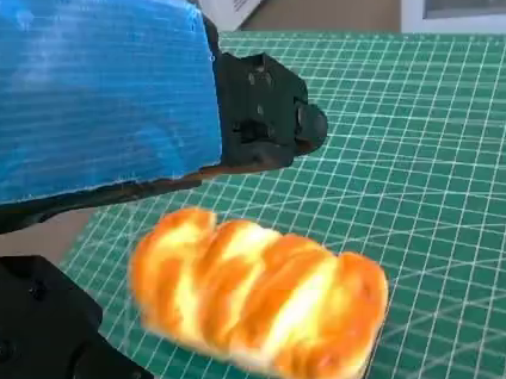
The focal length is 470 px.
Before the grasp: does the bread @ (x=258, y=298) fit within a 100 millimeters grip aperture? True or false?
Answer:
true
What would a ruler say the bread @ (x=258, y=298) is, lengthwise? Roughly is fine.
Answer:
110 millimeters
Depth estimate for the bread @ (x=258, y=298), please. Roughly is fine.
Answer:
185 millimeters
